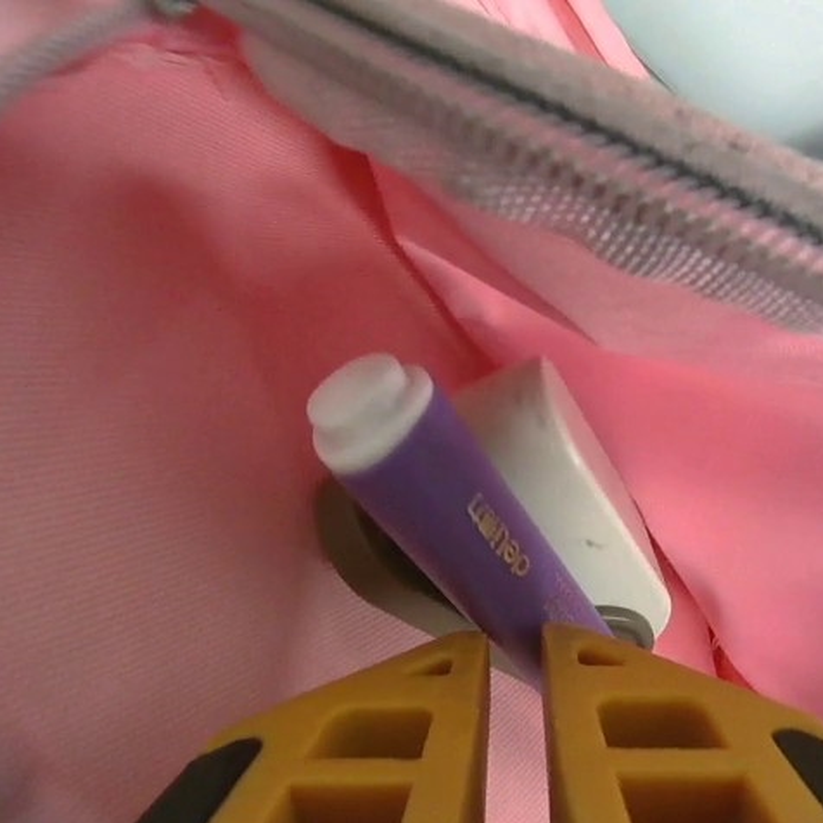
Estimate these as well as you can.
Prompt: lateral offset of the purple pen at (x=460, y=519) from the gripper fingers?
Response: 0.7 cm left

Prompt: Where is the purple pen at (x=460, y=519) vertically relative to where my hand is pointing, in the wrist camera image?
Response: 2.6 cm up

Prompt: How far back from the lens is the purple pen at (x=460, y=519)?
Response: around 7.9 cm

